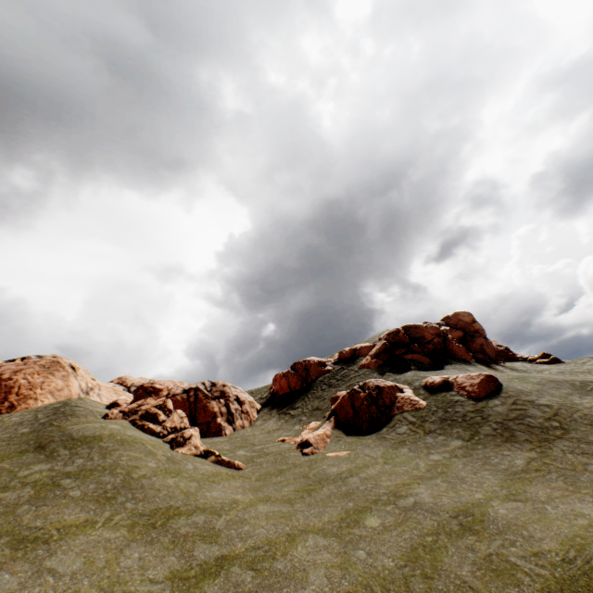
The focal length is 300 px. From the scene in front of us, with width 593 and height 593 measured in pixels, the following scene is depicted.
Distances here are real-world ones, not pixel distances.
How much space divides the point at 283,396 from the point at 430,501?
82.4 feet

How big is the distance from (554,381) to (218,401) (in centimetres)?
2755

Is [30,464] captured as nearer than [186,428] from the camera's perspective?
Yes

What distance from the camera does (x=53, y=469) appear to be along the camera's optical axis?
13172 mm

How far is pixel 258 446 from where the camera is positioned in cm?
2206

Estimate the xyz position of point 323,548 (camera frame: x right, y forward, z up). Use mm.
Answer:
(885, 9602, -8176)

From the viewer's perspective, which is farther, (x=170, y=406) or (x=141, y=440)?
(x=170, y=406)

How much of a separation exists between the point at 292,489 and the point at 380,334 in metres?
27.8

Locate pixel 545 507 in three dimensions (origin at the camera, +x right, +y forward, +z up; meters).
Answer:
(8.63, 10.28, -7.31)

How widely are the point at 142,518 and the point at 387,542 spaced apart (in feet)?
28.5

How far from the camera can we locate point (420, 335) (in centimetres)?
3244

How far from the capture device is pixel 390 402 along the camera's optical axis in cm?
2266

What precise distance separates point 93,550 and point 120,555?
2.90 ft

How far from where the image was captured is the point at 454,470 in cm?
1401

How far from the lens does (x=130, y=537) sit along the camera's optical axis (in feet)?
32.2

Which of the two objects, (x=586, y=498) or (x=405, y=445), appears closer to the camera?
(x=586, y=498)

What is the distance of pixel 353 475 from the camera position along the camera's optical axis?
15.0m

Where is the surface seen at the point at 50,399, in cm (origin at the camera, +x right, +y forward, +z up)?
(-2120, 2555, -890)

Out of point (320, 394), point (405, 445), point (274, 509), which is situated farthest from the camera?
point (320, 394)

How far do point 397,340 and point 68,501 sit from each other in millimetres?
29149

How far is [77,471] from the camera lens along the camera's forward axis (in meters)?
13.2

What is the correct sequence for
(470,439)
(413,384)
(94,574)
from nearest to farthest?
1. (94,574)
2. (470,439)
3. (413,384)

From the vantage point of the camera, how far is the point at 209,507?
1200cm
